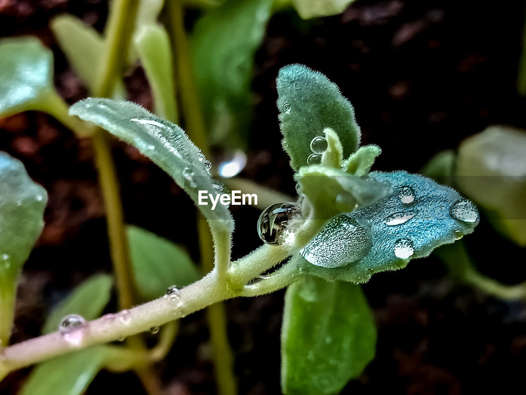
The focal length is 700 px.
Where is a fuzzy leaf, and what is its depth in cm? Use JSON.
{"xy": [390, 229], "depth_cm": 5.4}
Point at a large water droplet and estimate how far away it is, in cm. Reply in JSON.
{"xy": [338, 243], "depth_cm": 5.4}
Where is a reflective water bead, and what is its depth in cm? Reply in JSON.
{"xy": [279, 223], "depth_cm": 5.7}
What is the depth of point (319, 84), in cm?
5.6
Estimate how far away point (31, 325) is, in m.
0.08
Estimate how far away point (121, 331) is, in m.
0.06
